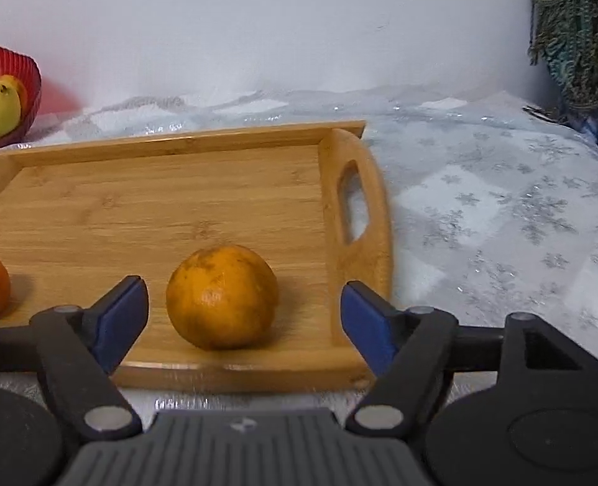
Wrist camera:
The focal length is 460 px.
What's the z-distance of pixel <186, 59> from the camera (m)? 0.608 m.
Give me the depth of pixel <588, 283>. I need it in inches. 10.0 in.
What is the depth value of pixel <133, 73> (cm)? 61.8 cm.
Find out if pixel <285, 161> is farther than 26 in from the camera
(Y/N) N.
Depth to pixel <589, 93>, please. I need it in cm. 46.3 cm.
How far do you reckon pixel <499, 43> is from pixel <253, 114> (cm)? 38.8 cm.
